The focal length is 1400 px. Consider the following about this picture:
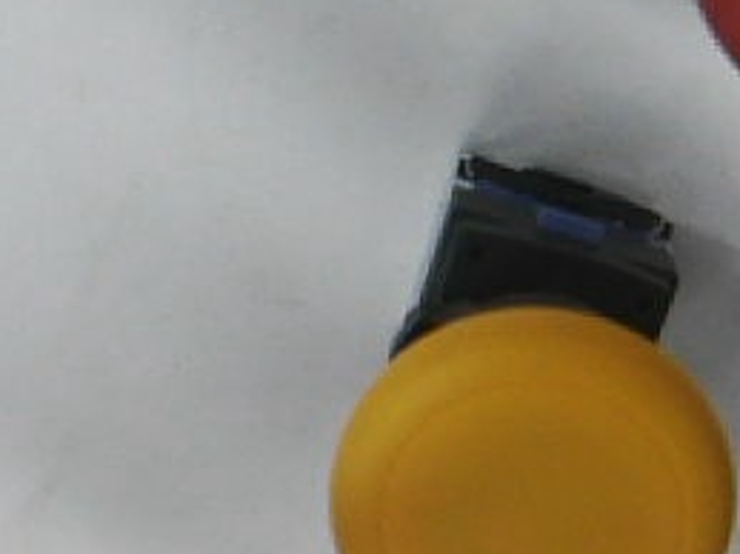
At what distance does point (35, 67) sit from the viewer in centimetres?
19.8

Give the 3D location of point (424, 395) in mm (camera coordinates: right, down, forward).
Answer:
(5, 11, 126)

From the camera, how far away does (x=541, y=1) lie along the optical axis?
190mm

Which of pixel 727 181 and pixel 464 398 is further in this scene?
pixel 727 181

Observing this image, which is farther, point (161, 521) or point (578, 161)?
point (161, 521)

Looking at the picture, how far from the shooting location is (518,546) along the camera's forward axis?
5.07 inches

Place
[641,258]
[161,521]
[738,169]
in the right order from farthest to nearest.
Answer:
[161,521] > [738,169] > [641,258]

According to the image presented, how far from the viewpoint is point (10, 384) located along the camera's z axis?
0.694 feet

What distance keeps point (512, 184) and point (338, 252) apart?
0.03 m

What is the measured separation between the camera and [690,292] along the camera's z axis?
0.20 metres

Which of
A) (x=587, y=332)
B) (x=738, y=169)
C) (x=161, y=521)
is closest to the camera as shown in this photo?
(x=587, y=332)

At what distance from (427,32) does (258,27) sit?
23 mm

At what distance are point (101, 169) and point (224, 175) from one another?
1.7 cm

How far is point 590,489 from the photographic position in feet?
0.41

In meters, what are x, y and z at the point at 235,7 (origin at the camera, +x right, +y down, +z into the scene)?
(-0.018, -0.036, 0.194)

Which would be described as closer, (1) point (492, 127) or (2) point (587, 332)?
(2) point (587, 332)

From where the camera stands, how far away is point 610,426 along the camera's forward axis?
125 millimetres

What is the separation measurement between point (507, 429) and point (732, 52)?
0.04 meters

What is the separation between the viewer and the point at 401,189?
0.20 metres

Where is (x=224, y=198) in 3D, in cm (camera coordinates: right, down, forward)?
(-2.0, -1.1, 20.1)

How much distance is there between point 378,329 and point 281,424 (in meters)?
0.02

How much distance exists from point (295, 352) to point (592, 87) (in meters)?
0.06

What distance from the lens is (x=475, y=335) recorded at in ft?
0.41
